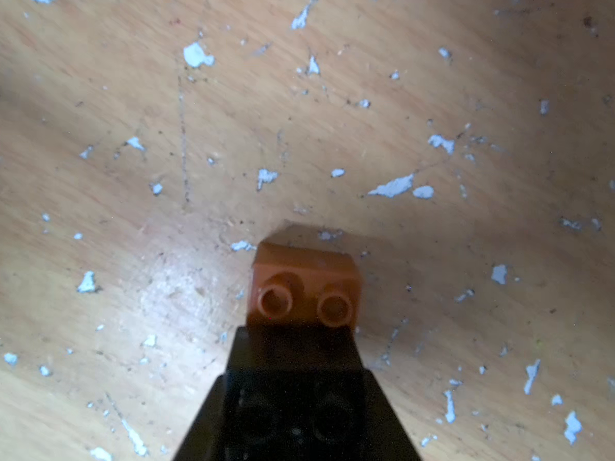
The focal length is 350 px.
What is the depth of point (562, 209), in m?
0.11
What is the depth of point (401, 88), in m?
0.11
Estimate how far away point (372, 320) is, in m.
0.12
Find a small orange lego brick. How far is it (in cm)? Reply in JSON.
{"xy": [305, 281], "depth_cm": 9.1}
